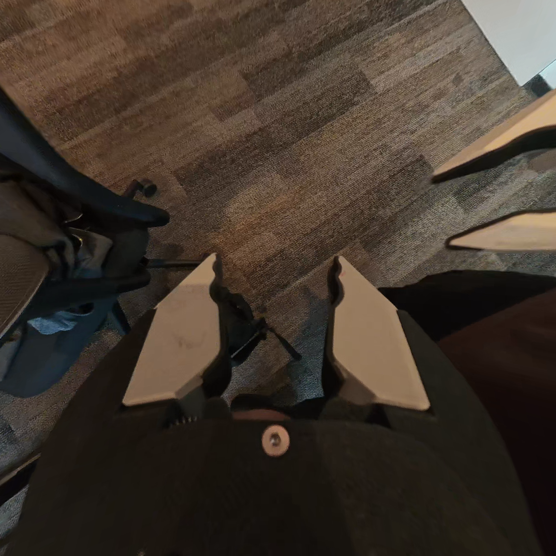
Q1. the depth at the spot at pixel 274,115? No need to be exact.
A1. 104 centimetres

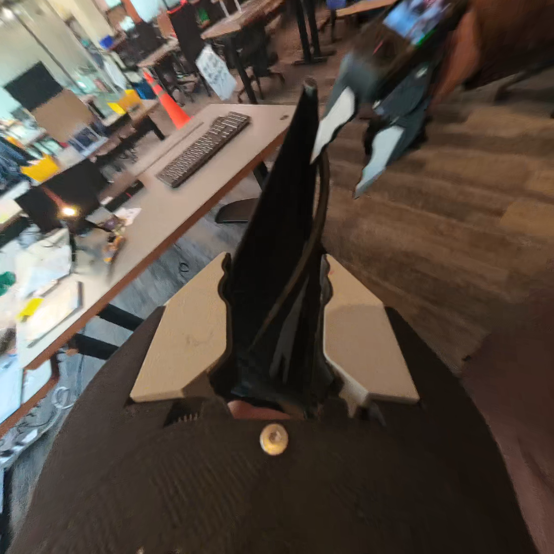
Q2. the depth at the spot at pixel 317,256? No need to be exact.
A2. 40 centimetres

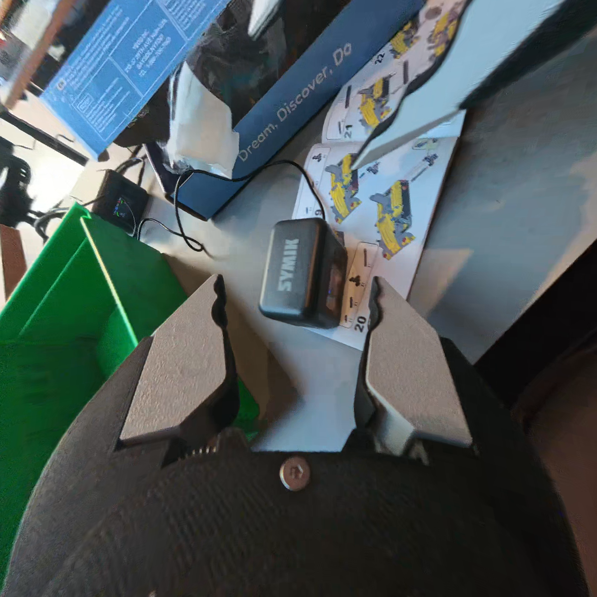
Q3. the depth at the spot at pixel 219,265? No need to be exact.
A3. 30 centimetres

